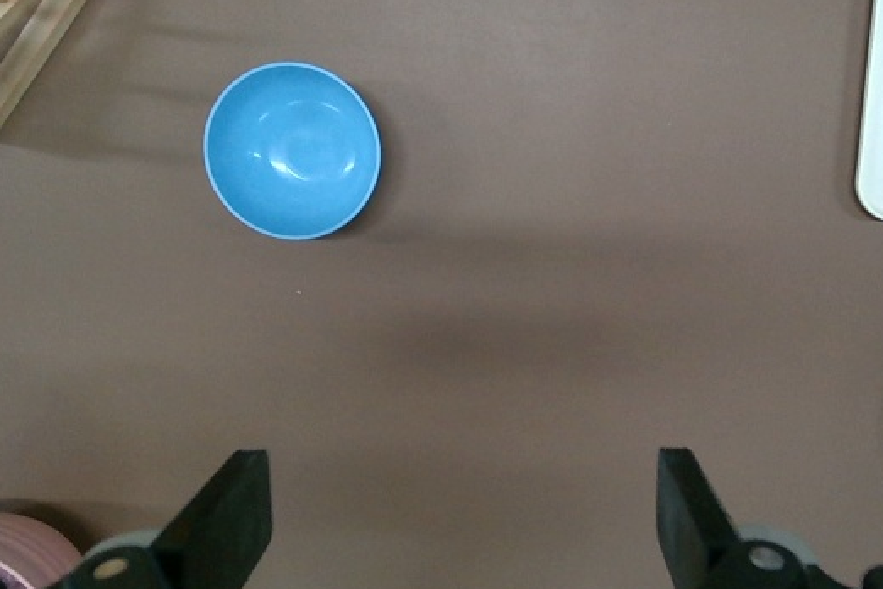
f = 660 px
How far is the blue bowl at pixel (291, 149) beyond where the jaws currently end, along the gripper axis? About 37.8 cm.
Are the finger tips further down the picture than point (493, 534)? No.
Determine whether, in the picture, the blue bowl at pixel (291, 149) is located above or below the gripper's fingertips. In the picture, the blue bowl at pixel (291, 149) is above the gripper's fingertips.
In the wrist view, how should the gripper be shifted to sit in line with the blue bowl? That's 16.7 cm left and 8.2 cm up.
